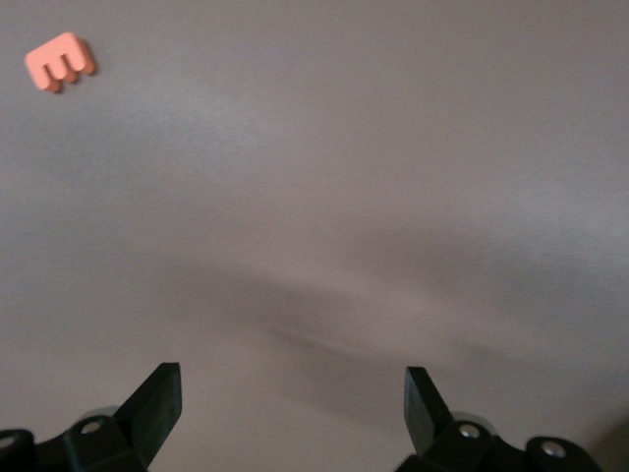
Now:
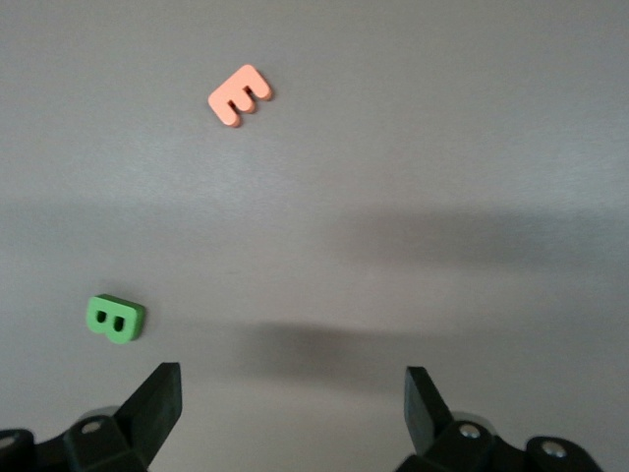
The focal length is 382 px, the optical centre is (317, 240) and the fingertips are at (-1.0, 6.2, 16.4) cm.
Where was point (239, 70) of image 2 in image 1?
[59, 36]
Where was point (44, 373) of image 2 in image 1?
out of view
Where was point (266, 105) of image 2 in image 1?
[86, 78]
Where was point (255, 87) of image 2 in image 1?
[73, 57]
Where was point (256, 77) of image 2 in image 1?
[75, 47]
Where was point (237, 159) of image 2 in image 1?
[51, 126]
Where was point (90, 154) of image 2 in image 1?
out of view
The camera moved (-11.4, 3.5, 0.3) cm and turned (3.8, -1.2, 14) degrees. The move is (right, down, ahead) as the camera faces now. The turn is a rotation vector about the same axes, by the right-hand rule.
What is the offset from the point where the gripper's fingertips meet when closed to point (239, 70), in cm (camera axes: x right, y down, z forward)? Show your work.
Same point in image 1: (59, 36)
Lens distortion: small
With the camera's turn undone = (59, 36) rotated by (-3.8, 1.2, -14) degrees = (40, 134)
Disparity in x = 40 - 239 = -199 px
Pixels from centre = 40 - 317 = -277 px
Depth = (focal length * move right - pixels from centre * move ahead) / disparity = (382 * (-11.4) - (-277) * 0.3) / (-199) = (-4354.8 - (-83.1)) / (-199) = -4271.7 / (-199) = 21.5 cm
Right of the camera = (x - centre x) * depth / focal length = (239 - 317) * 21.5 / 382 = -4.4 cm
Down from the camera = (y - centre y) * depth / focal length = (70 - 240) * 21.5 / 382 = -9.6 cm
From the fingertips = (right, down, depth) - fingertips = (-4.4, -9.6, 21.5) - (-1.0, 6.2, 16.4) = (-3.4, -15.8, 5.1) cm
Would the fingertips close on that exact spot? no
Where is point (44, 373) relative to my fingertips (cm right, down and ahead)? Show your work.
Same point in image 1: out of view, so can't triangulate
Estimated depth ~ 24.4 cm
Right of the camera ~ -17.6 cm
Down from the camera ~ 8.6 cm
From the fingertips = (right, down, depth) - fingertips = (-17.6, 8.6, 24.4) - (-1.0, 6.2, 16.4) = (-16.6, 2.4, 8.0) cm
Would the fingertips close on that exact spot? no
